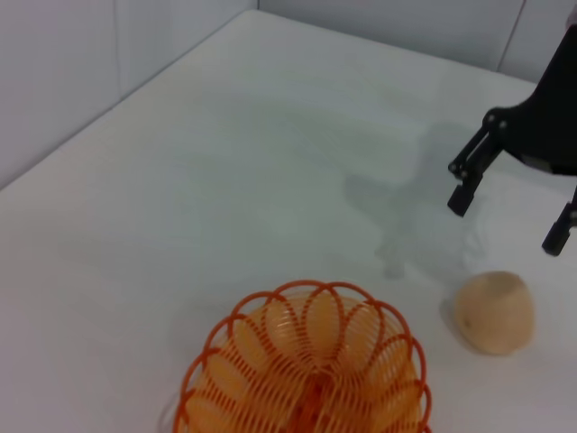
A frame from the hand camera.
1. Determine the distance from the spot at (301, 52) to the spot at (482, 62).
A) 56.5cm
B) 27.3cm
B
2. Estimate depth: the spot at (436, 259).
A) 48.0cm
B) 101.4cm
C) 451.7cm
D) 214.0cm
A
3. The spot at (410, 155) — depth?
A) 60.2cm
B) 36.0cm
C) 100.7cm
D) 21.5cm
A
